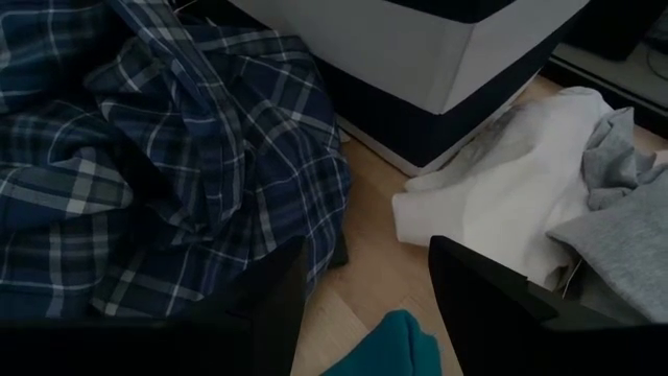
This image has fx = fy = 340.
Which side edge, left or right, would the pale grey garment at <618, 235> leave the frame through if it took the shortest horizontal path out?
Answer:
Right.
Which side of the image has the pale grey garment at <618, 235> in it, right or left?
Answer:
Right.
